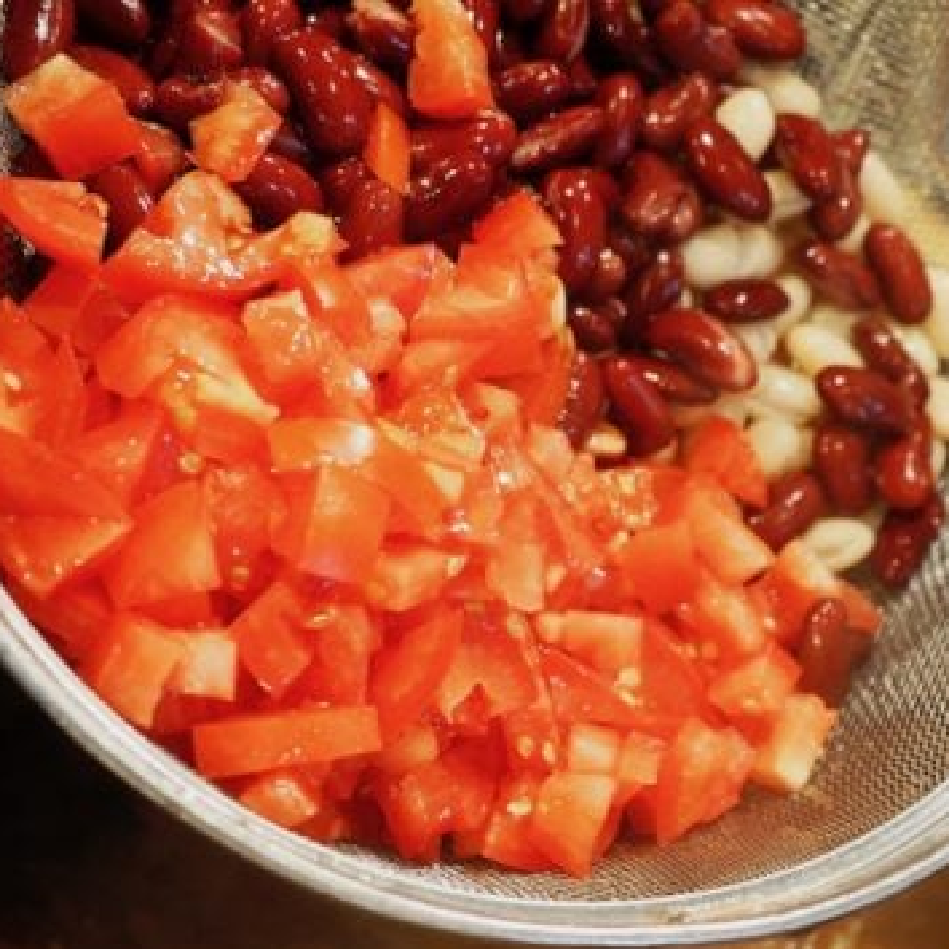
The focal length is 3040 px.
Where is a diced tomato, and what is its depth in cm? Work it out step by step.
Pixel: (282, 741)
Endpoints: (194, 751), (379, 727)
Size in pixels = √((379 − 194)² + (751 − 727)²) = 187 px
Actual size ≈ 2.7 cm
Depth = focal length × actual size / size in pixels = 3040 × 2.7 / 187 = 43.9 cm
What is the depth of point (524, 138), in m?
0.477
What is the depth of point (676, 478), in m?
0.498
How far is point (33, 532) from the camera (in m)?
0.427
